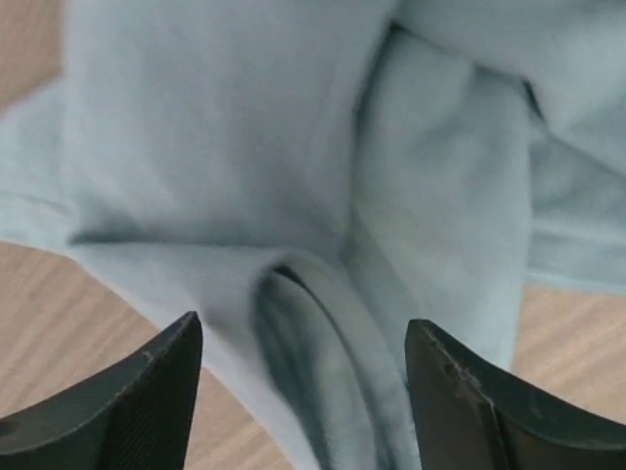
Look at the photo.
Q: Is the grey-blue cloth at 317,134 within a radius of 10 cm around the gripper fingertips?
A: Yes
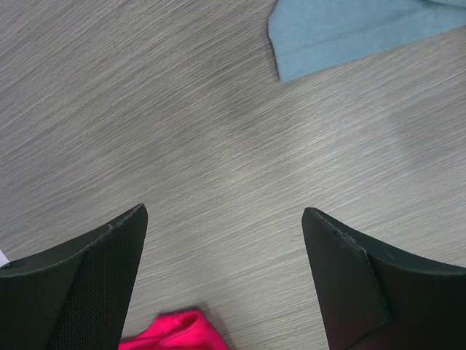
Q: Is the blue cloth at 316,34 within a radius of 8 cm around the gripper fingertips?
A: No
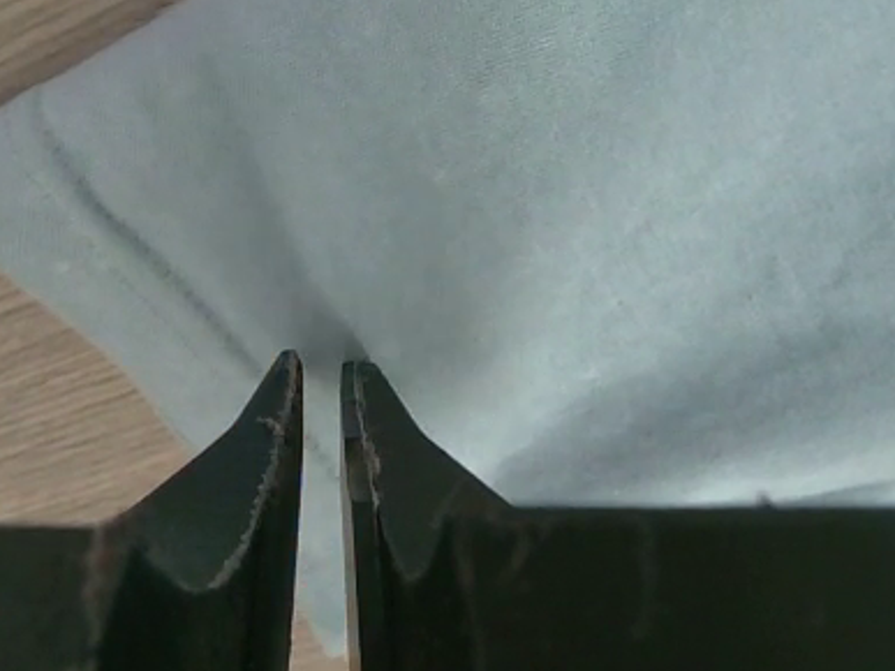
Q: Is the grey-blue cloth at 655,126 within a radius of 3 cm around the gripper fingertips?
A: No
